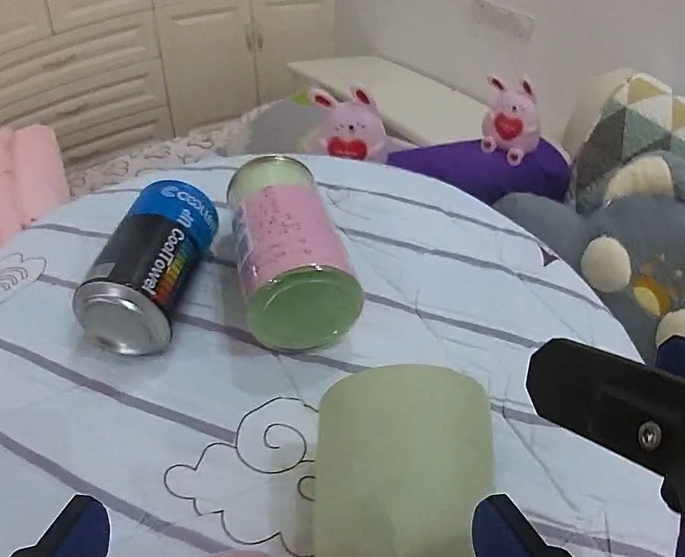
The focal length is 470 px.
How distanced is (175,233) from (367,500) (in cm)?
19.7

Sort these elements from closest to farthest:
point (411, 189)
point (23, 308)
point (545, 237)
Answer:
point (23, 308) → point (411, 189) → point (545, 237)

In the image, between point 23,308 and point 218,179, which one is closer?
point 23,308

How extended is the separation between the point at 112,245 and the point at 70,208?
0.186 metres

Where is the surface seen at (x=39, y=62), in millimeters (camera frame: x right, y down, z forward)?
(-1078, -883, 1356)

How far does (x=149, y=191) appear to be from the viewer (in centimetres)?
29.3

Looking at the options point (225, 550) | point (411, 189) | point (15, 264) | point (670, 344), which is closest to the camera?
point (670, 344)

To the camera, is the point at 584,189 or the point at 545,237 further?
the point at 584,189

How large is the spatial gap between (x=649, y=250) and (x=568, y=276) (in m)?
0.429

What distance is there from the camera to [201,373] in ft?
0.837

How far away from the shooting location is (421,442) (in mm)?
155

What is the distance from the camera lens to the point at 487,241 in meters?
0.369

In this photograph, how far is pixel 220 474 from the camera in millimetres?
208

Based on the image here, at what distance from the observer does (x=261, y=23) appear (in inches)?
68.97

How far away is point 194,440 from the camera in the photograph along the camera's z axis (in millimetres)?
222

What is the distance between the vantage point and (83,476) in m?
0.198

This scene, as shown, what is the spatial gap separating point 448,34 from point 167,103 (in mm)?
1121

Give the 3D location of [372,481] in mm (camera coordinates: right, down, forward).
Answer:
(11, 69, 149)

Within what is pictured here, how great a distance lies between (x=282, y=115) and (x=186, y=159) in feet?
1.069

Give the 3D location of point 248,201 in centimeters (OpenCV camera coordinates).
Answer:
(-5.9, -5.0, 29.2)

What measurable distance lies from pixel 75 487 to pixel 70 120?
5.938 ft

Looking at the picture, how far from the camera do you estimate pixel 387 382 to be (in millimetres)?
172

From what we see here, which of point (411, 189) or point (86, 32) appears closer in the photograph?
point (411, 189)
